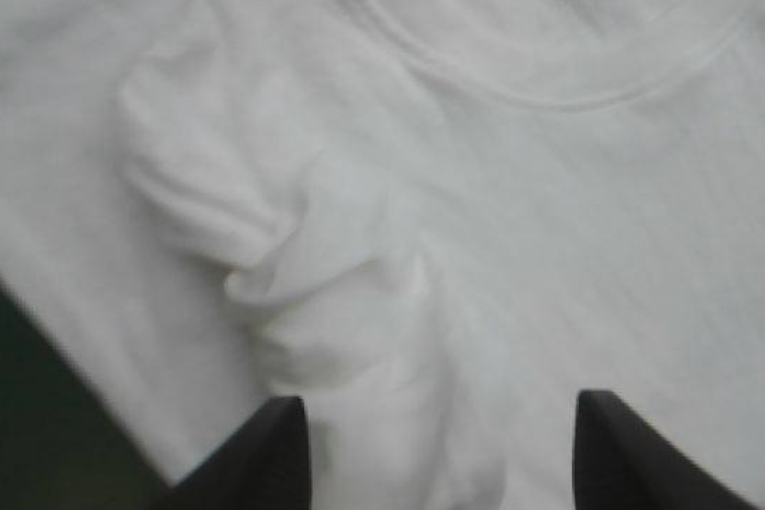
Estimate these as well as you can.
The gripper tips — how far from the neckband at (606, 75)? Straight-line range from the fingertips to the neckband at (606, 75): 18.5 cm.
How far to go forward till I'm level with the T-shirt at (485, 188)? Along the gripper's pointing direction, the T-shirt at (485, 188) lies ahead of the fingertips by 14.9 cm.
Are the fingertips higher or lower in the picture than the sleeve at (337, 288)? In the picture, the fingertips appear lower than the sleeve at (337, 288).
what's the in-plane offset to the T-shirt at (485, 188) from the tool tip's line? In the plane at right angles to the fingers, the tool must move to align with the T-shirt at (485, 188) by 1.8 cm to the right and 0.6 cm up.
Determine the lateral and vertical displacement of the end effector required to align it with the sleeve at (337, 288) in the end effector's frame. The in-plane displacement from the gripper axis to the sleeve at (337, 288) amounts to 3.6 cm to the left and 2.7 cm down.
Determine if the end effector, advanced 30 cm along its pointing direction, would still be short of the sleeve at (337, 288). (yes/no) No.
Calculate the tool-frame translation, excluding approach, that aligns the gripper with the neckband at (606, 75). In the end effector's frame, pointing the fingers straight at the neckband at (606, 75) calls for a shift of 6.4 cm to the right and 4.4 cm up.
